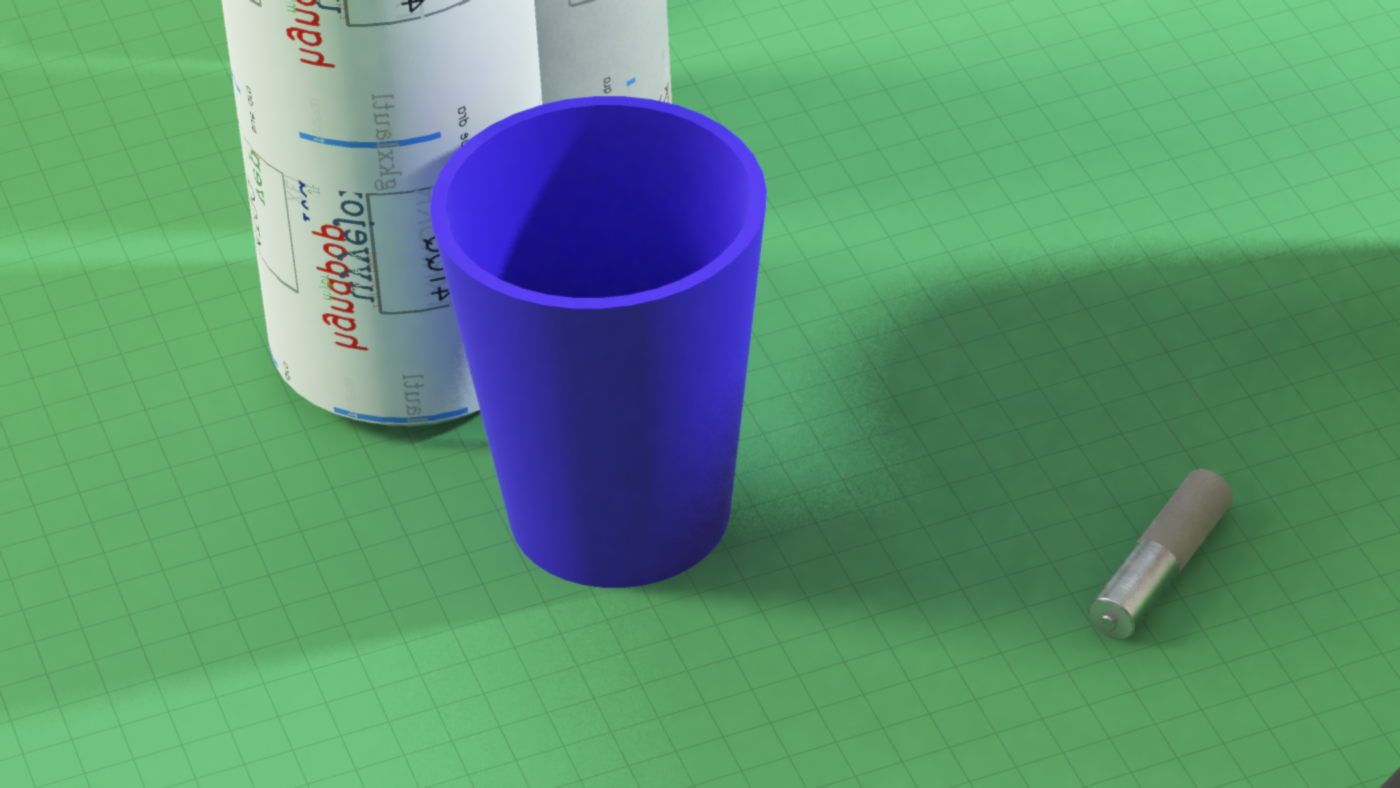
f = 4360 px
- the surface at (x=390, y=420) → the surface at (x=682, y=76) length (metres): 0.14
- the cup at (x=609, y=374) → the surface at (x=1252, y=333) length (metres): 0.17
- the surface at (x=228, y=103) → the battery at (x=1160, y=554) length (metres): 0.26
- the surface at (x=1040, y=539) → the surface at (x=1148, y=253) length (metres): 0.09
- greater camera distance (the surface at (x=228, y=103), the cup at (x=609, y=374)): surface at (x=228, y=103)
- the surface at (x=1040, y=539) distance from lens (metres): 0.89
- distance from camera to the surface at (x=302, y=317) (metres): 0.91
